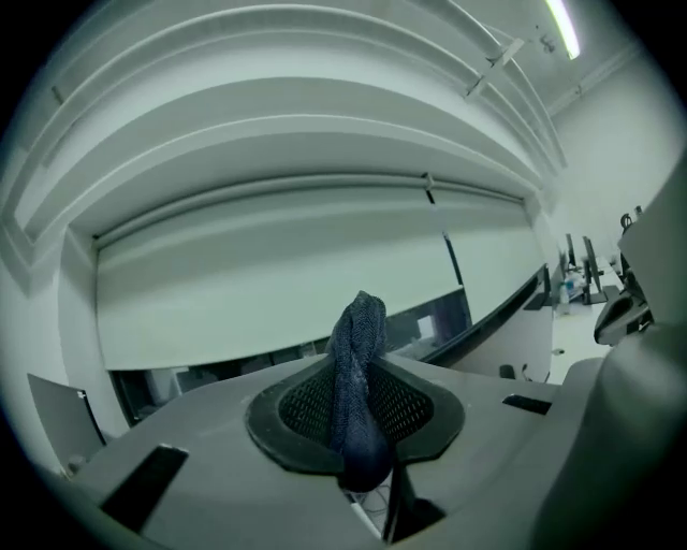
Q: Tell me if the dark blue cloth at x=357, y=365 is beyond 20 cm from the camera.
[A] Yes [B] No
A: B
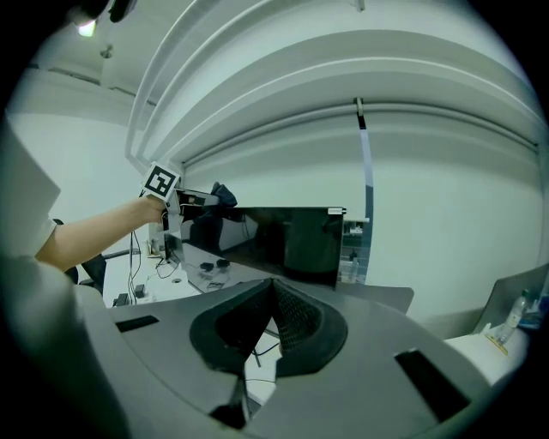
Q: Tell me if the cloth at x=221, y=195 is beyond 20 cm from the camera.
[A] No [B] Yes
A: B
